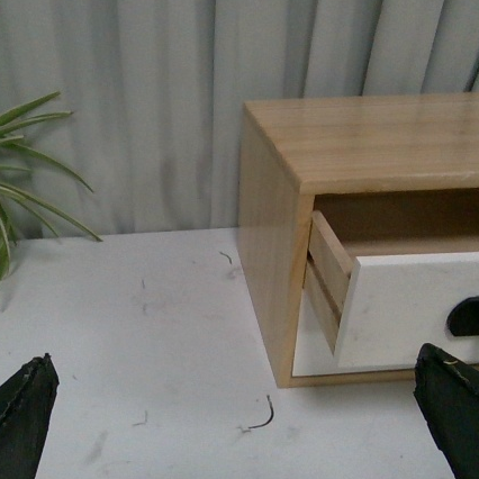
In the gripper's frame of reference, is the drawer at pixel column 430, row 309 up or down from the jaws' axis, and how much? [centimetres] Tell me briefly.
The gripper should go 9 cm down.
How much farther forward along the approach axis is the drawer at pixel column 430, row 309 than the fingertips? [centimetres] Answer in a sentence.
Along the gripper's pointing direction, the drawer at pixel column 430, row 309 lies ahead of the fingertips by 13 cm.
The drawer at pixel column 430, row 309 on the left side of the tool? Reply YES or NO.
NO.
